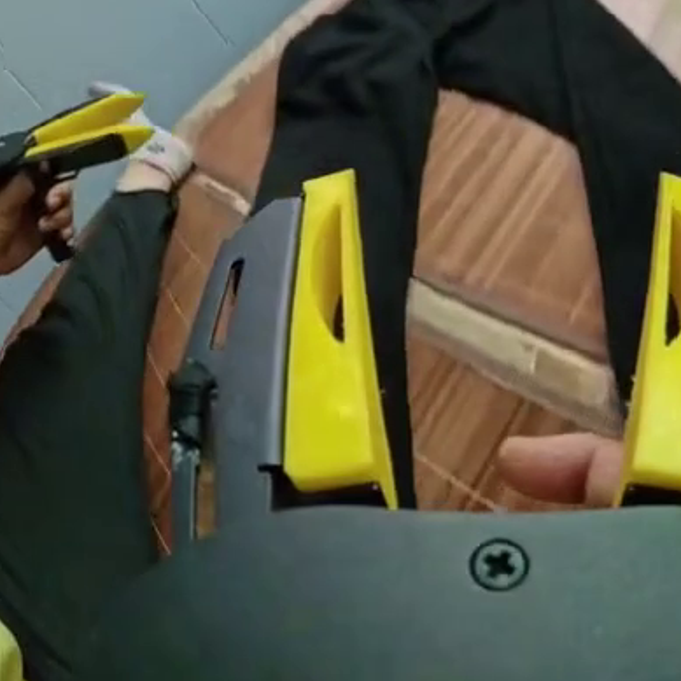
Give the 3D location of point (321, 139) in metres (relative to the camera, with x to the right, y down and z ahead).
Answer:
(-0.038, -0.280, 0.673)

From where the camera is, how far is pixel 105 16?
1.34m

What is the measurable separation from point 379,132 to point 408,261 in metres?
0.23

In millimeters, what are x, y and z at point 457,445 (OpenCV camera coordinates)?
(82, 79, 360)

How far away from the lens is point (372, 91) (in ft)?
2.09

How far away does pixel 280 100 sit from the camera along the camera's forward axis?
796 mm

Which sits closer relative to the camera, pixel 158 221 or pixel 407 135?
pixel 407 135

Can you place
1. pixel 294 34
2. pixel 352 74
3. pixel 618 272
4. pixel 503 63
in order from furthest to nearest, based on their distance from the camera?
1. pixel 294 34
2. pixel 352 74
3. pixel 503 63
4. pixel 618 272

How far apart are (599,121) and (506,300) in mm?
203

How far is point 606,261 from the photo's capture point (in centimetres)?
33.7

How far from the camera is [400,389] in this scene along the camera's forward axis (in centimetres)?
40.6

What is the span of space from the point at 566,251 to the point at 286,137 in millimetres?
519

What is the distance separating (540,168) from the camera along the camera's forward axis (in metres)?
0.42

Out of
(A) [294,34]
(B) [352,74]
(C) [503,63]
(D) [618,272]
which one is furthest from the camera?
(A) [294,34]

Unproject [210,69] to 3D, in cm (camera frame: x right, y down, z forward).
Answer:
(-51.8, -90.6, 159.5)

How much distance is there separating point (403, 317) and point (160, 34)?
1.56 metres

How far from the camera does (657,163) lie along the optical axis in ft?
1.07

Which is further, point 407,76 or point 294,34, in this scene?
point 294,34

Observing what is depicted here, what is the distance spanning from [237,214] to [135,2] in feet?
4.03

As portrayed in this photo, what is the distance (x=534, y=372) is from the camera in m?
0.34

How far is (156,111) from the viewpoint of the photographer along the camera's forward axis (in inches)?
62.11

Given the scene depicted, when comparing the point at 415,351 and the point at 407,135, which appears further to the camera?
the point at 407,135

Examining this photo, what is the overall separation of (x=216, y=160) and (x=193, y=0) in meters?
1.03
